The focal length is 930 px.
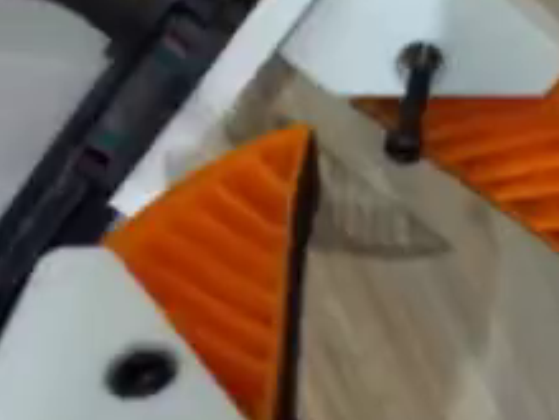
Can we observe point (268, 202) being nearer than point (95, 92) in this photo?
Yes

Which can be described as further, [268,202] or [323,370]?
[323,370]

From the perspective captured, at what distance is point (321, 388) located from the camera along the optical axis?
0.472m

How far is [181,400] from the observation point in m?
0.115

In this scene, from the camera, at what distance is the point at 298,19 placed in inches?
7.57

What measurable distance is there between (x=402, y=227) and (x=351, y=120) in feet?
0.181

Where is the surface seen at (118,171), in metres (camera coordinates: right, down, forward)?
(-0.034, -0.009, 0.208)

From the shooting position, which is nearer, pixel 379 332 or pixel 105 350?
pixel 105 350

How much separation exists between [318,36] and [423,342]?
0.270 m

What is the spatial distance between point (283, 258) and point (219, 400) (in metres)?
0.033

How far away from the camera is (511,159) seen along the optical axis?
213mm

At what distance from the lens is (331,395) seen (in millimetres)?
472

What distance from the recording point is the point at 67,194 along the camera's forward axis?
21.6 cm

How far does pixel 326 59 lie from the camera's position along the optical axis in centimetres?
20.3

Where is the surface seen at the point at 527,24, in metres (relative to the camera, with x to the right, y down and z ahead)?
(0.053, -0.040, 0.191)

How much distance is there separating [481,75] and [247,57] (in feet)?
0.167

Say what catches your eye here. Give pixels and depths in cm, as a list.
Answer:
- black screw (415, 103): 19.3 cm

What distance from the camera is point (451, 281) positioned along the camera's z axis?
425mm
